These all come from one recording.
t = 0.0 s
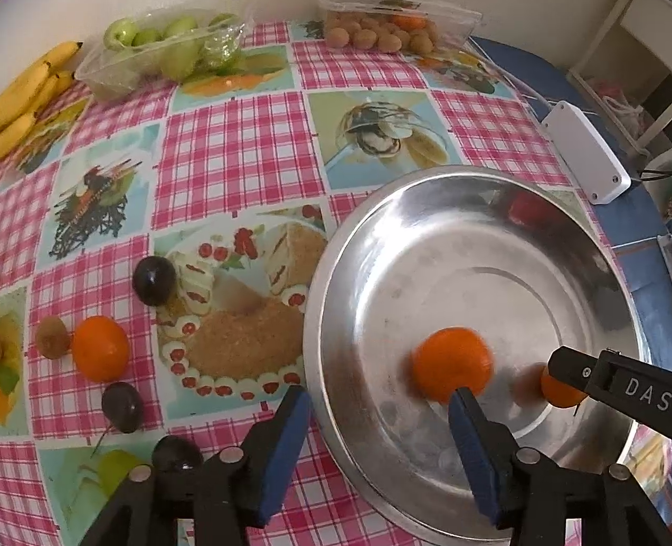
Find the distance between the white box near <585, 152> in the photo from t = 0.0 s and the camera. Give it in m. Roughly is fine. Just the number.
0.24
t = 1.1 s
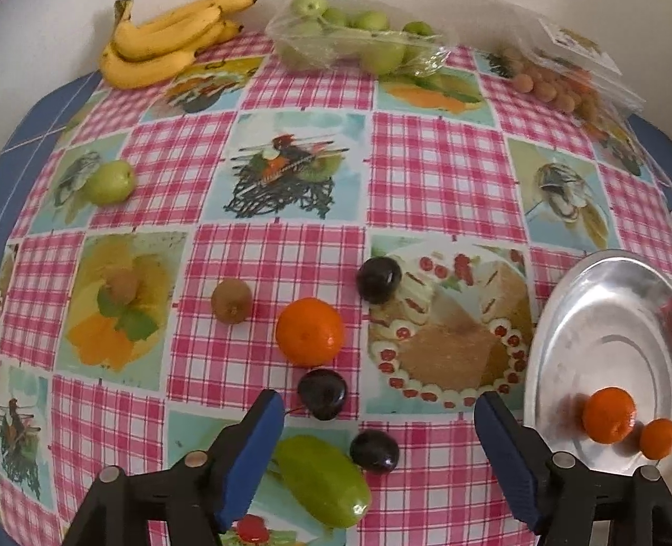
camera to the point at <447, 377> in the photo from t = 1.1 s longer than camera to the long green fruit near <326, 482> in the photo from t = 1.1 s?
yes
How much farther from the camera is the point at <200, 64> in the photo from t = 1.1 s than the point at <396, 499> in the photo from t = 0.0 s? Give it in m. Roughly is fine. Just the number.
0.21
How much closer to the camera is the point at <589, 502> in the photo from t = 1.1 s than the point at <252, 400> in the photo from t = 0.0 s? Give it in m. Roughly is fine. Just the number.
0.12
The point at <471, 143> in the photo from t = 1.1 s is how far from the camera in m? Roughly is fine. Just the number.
0.25
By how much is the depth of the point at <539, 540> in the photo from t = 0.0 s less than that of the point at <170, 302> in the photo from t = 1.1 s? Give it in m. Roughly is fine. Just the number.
0.16
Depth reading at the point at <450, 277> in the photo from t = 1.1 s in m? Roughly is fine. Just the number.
0.20
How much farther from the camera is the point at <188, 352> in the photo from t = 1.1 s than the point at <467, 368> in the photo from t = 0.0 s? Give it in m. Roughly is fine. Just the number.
0.04
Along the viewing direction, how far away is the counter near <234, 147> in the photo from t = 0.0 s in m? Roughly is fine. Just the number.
0.23
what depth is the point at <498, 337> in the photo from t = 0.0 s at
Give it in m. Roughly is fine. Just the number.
0.18
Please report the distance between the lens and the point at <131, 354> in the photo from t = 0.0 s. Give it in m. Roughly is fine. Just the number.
0.16
